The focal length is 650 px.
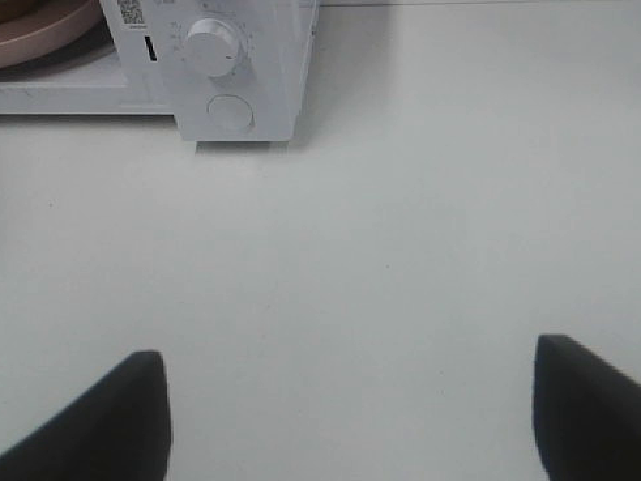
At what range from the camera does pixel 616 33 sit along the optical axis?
0.618 m

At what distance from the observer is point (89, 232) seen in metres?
0.494

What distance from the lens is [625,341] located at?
401mm

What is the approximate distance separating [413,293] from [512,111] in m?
0.211

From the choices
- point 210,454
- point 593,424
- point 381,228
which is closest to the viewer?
point 593,424

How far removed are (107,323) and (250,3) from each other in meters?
0.231

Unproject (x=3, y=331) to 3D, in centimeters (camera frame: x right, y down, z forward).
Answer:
(-20.8, 5.9, 44.2)

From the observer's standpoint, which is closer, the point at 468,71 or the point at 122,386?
the point at 122,386

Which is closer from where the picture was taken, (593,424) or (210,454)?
(593,424)

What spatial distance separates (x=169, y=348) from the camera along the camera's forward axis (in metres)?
0.423

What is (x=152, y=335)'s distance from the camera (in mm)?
431

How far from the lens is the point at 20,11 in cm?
55.2

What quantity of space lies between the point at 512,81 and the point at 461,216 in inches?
6.84

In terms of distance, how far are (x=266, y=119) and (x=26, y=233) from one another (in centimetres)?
19.8

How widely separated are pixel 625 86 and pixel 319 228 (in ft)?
1.010

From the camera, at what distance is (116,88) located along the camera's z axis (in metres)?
0.535

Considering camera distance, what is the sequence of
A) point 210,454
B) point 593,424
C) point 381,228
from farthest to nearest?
1. point 381,228
2. point 210,454
3. point 593,424

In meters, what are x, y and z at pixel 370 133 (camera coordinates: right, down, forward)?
(0.042, -0.089, 0.544)

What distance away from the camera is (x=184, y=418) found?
1.284ft

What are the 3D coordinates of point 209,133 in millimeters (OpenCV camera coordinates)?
(-88, -84, 517)

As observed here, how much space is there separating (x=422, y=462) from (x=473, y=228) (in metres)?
0.176

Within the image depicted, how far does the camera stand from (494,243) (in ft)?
1.507

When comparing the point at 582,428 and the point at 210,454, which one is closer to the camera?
the point at 582,428
